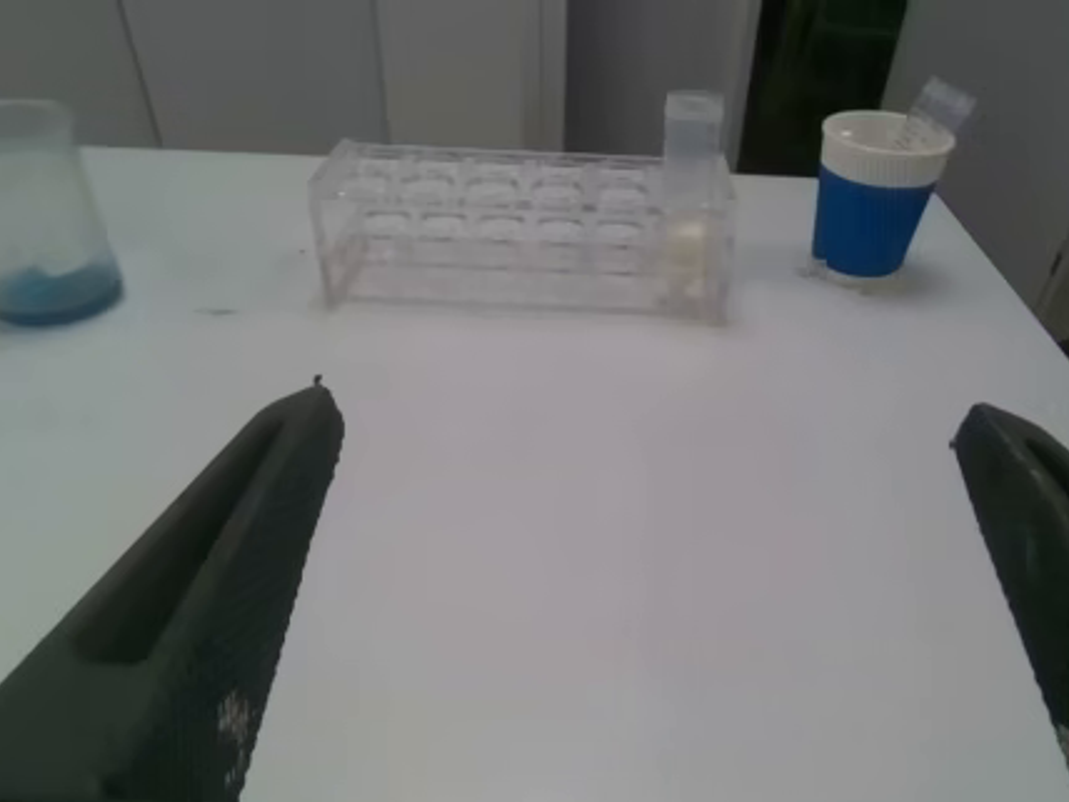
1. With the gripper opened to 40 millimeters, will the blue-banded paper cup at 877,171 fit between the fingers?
no
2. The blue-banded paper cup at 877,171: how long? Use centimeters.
10.3 centimeters
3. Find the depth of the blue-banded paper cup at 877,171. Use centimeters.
47.0 centimeters
